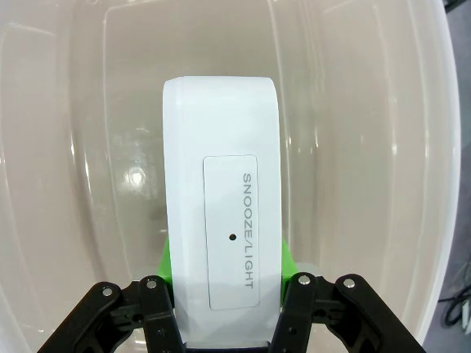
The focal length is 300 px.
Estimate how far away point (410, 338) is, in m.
0.068
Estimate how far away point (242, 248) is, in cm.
10.8
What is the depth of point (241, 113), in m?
0.107
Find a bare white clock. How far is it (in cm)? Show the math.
Location: (220, 231)
Edge pixels: (167, 213), (280, 209)
Apparent size = √((280 − 167)² + (213 − 209)²) = 113 px
Real size ≈ 4.2 cm
Depth = focal length × real size / apparent size = 300 × 4.2 / 113 = 11.2 cm
